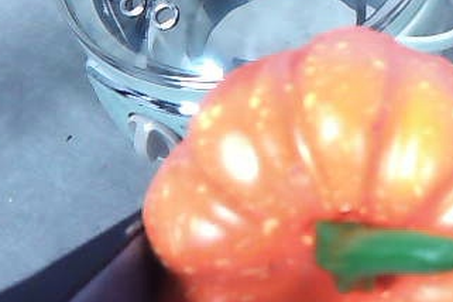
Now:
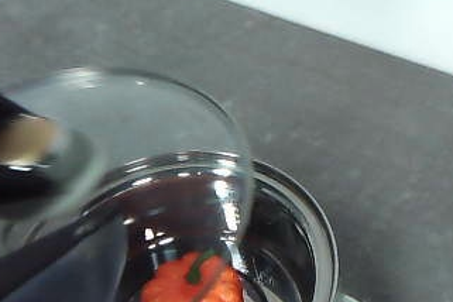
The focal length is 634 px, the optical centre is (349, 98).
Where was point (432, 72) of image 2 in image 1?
out of view
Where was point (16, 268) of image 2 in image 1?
on the gripper
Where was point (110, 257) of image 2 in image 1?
on the gripper
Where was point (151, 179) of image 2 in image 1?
out of view
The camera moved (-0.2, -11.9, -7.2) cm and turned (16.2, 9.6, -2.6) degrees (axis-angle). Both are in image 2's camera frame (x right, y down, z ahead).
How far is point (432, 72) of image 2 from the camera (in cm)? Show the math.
Same point in image 1: out of view, so can't triangulate
Depth by eye ≈ 87.1 cm
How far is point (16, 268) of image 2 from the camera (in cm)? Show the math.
Same point in image 1: it moves with the camera, so can't triangulate
Depth by eye ≈ 9.7 cm
